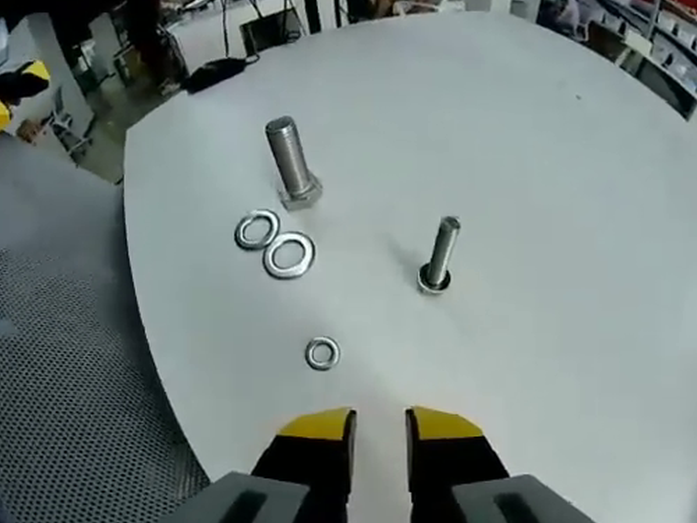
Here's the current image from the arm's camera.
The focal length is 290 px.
The depth of the small washer at column 321, row 353 is 15.8 centimetres.
The camera is separated from the spot at column 215, row 80 by 39.1 centimetres.
The scene depth at the upright stud at column 438, row 254 is 13.9 centimetres.
